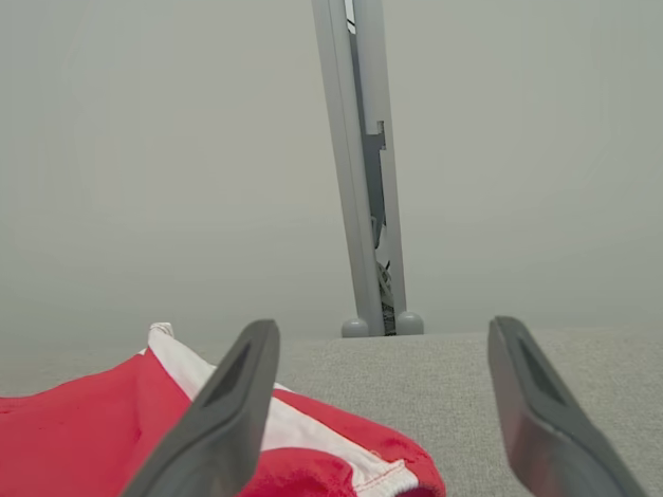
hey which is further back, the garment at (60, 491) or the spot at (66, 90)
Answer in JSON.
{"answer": "spot at (66, 90)"}
